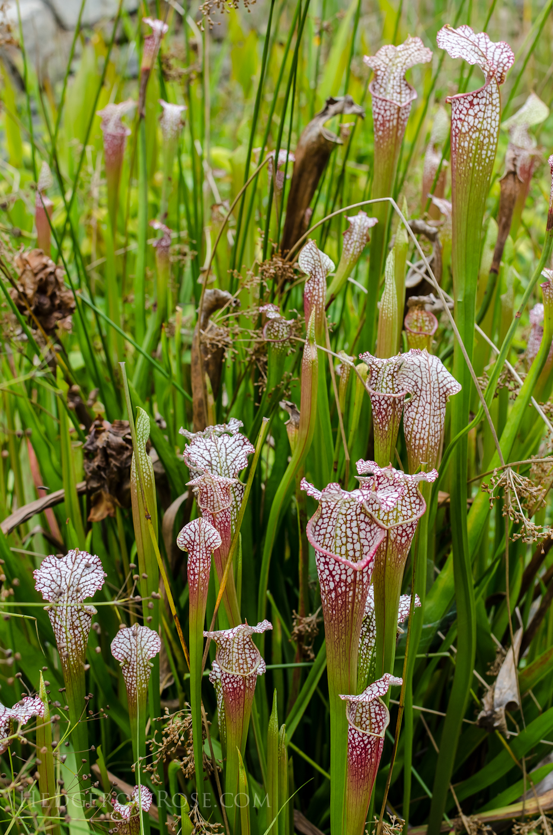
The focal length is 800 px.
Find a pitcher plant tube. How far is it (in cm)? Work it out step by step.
Position in the image: (387, 146)
Endpoints: (367, 346), (400, 43)
Apparent span = sqrt((400 - 367)^2 + (346 - 43)^2) = 305 px
Real span ≈ 24.0 cm
Distance from the camera = focal length * real span / apparent span = 800 * 24.0 / 305 = 63.0 cm
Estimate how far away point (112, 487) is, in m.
0.669
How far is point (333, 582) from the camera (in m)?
0.457
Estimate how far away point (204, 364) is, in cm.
67.4
